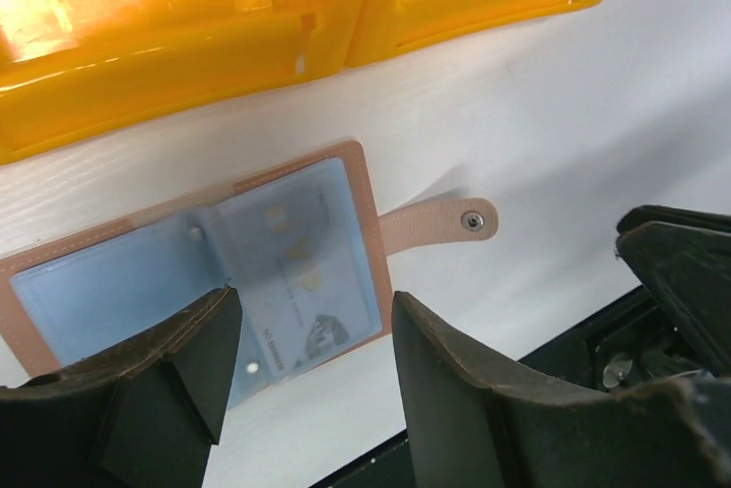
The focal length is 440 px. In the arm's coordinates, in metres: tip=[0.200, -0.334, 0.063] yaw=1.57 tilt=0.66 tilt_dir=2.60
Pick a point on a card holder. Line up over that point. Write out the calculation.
Card holder: pixel (281, 234)
Where the gripper would land: (276, 252)
Gap right in the image ≈ 0.002 m
Gap up in the image ≈ 0.008 m
Image right, in the arm's axes = (cos(yaw), sin(yaw)) = (cos(1.57), sin(1.57)) = (0.001, 1.000)
Image up, in the arm's axes = (-sin(yaw), cos(yaw)) = (-1.000, 0.001)
Move = gap right × image right + gap up × image up = 0.002 × (0.001, 1.000) + 0.008 × (-1.000, 0.001) = (-0.008, 0.002) m
New position = tip + move = (0.200, -0.334) + (-0.008, 0.002) = (0.192, -0.332) m
Length of the move = √((-0.008)² + 0.002²) = 0.008 m
Lined up to begin with (within 0.02 m)? 0.008 < 0.02, so yes
